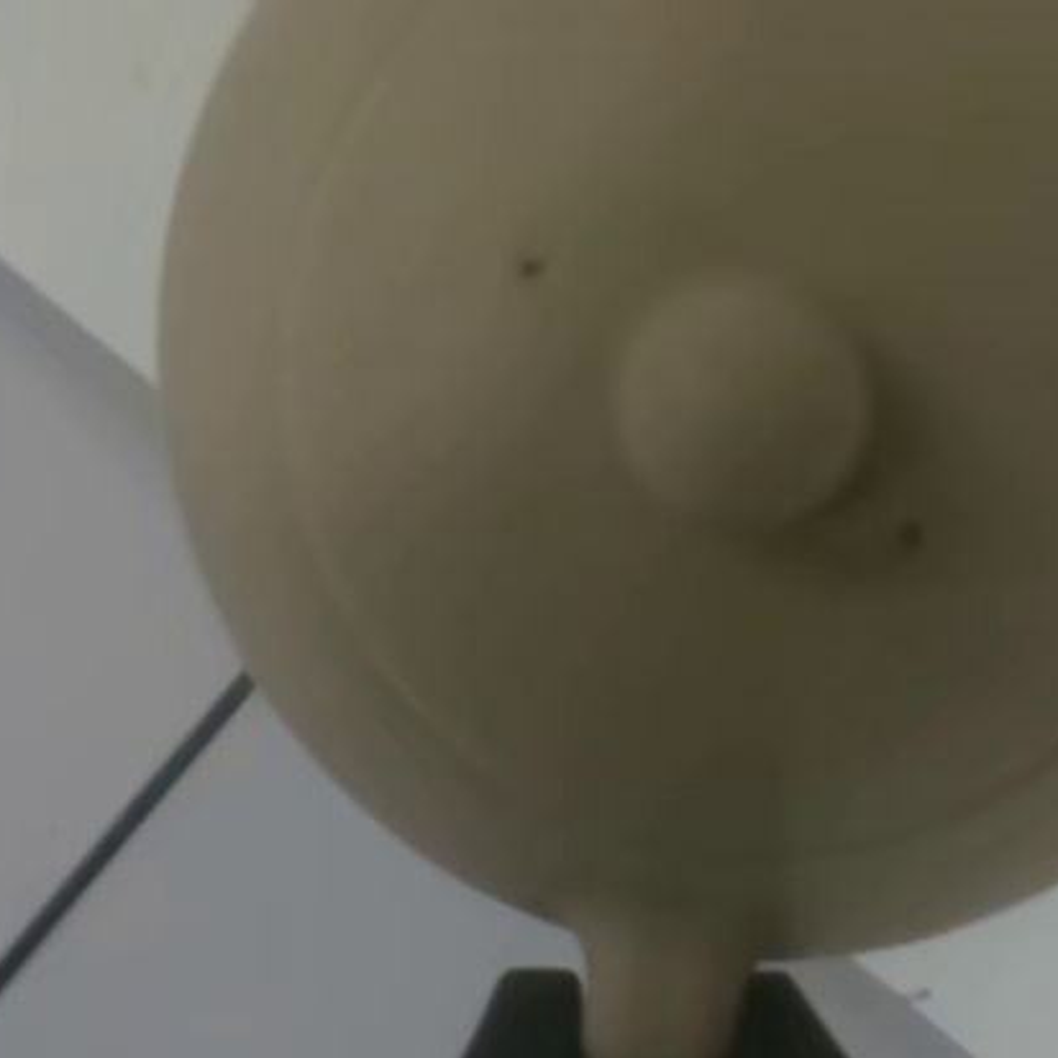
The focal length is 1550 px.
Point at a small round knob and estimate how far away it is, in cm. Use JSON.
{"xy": [741, 395], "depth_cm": 10.3}
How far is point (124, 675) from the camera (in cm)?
35.0
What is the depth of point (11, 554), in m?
0.34
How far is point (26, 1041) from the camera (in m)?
0.34
